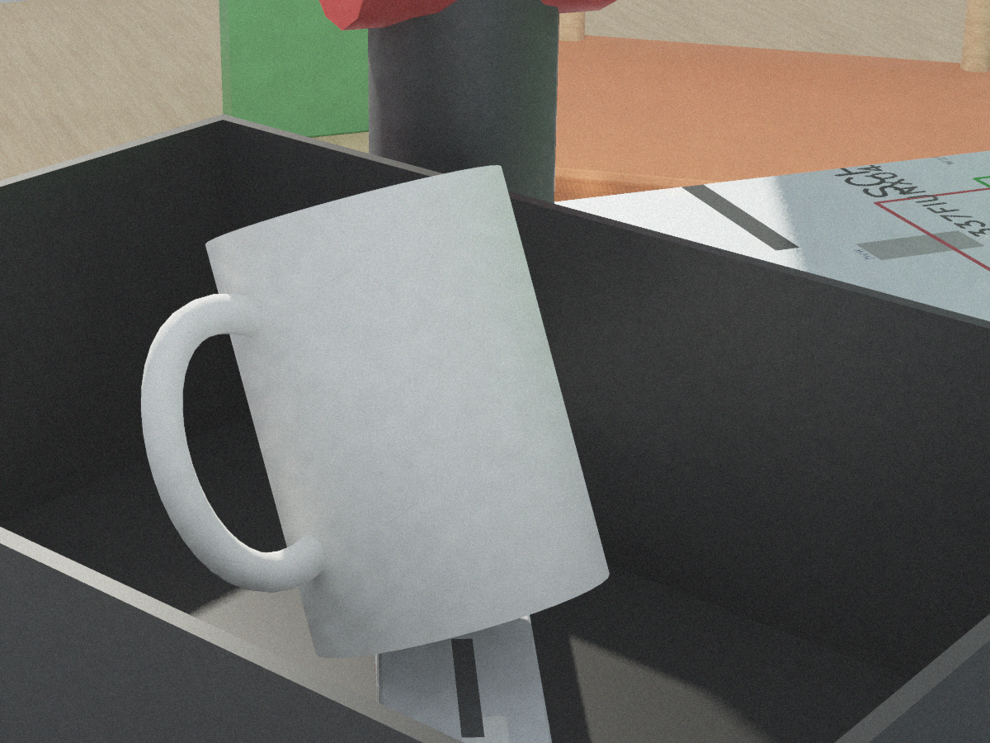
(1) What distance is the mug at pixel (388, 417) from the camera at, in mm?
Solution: approximately 521 mm
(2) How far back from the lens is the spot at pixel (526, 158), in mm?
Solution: approximately 777 mm
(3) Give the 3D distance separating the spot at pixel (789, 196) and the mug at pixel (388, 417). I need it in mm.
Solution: approximately 581 mm
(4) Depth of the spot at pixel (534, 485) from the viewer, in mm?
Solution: approximately 532 mm
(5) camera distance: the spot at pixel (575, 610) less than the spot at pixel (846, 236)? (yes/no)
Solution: yes
